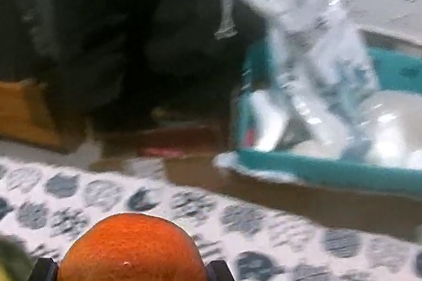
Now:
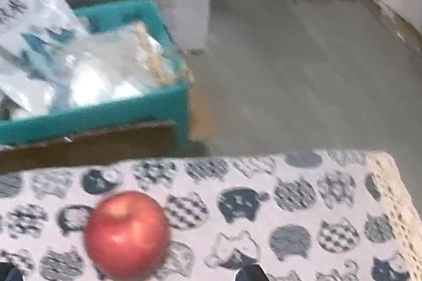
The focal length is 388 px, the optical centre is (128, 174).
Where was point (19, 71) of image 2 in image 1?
[319, 100]
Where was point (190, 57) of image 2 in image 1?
hidden
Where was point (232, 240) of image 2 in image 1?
out of view
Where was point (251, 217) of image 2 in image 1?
out of view
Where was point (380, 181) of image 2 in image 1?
out of view
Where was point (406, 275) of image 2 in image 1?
out of view
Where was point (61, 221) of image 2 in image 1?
out of view
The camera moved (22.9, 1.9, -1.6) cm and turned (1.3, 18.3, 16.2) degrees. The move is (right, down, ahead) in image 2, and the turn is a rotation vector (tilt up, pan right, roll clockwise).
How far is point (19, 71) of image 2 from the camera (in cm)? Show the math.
Match in image 1: (319, 100)
Lens distortion: too large to triangulate
Depth by eye ≈ 55.7 cm
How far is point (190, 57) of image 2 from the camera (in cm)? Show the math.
Match in image 1: hidden, so can't triangulate
Depth by eye ≈ 116.2 cm
